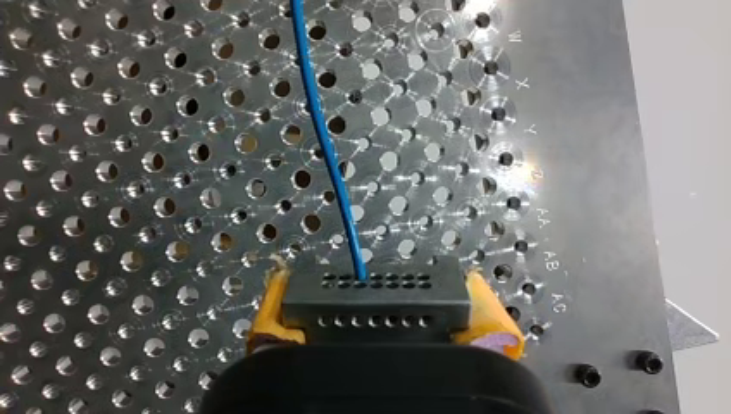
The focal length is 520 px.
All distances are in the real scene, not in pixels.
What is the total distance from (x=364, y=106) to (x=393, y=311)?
135 millimetres

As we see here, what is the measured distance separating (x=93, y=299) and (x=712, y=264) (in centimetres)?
29.1

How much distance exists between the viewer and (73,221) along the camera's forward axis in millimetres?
225

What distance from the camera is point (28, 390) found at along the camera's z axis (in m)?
0.232

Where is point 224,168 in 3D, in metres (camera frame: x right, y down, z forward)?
(-0.062, -0.023, 0.226)

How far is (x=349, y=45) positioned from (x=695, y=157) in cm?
17.0

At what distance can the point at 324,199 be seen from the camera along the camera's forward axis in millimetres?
230

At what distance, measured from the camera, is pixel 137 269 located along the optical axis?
0.228 meters

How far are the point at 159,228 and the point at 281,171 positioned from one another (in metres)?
0.059

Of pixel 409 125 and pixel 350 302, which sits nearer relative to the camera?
pixel 350 302

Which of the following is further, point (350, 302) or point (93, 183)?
point (93, 183)

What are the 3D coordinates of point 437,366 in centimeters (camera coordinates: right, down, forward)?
(1.0, 2.1, 7.5)

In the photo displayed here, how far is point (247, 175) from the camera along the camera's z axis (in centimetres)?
22.5

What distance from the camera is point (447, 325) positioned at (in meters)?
0.109

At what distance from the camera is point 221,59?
0.220 m

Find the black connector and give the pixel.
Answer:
(376, 295)

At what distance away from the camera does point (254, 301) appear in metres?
0.232

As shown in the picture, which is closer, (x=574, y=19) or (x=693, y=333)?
(x=574, y=19)
